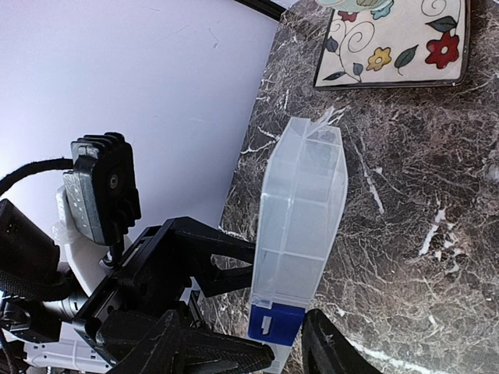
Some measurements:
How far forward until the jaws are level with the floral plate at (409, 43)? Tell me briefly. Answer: About 179 mm.
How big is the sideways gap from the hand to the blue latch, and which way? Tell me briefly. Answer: About 12 mm right.
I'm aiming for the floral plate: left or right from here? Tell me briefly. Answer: Easy: right.
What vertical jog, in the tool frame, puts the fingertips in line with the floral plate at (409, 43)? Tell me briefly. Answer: Move 129 mm up.
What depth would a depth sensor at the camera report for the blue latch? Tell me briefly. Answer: About 92 mm from the camera.
